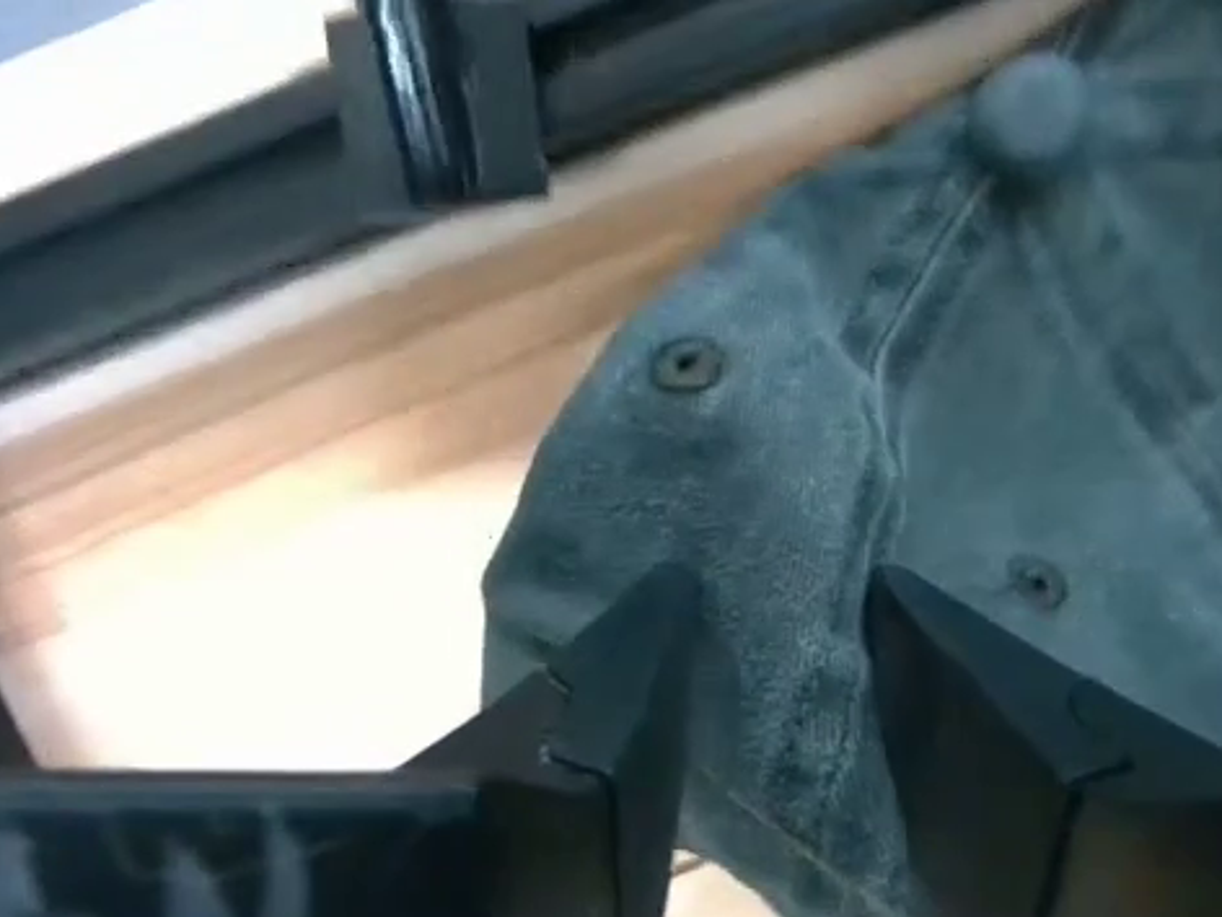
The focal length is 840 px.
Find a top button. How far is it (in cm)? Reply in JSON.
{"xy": [1029, 102], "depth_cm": 13.0}
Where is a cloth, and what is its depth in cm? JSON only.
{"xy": [1099, 350], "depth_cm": 13.6}
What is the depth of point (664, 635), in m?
0.083
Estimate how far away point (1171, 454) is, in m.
0.136
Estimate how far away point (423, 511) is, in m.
0.141
